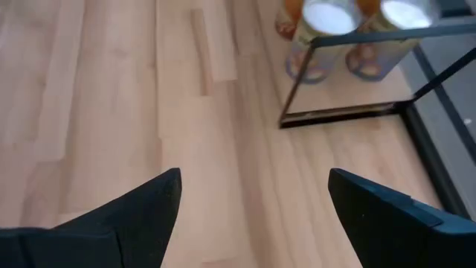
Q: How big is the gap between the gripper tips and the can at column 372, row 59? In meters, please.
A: 0.306 meters
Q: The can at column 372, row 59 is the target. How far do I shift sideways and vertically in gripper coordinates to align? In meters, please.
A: right: 0.176 meters; up: 0.038 meters
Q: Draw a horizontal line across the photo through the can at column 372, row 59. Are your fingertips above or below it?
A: below
